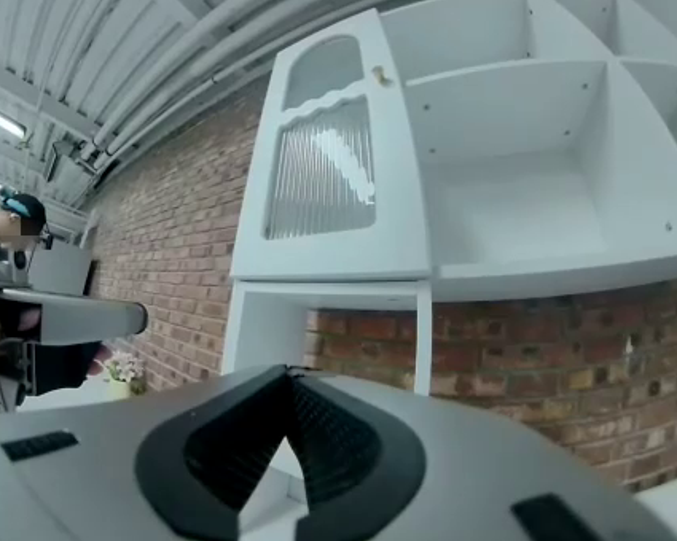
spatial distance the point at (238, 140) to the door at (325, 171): 92.7cm
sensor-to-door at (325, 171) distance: 35.7cm
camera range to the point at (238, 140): 100.2cm
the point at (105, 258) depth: 137.3cm
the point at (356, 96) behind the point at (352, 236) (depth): 5.2cm
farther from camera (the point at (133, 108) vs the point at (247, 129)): the point at (133, 108)
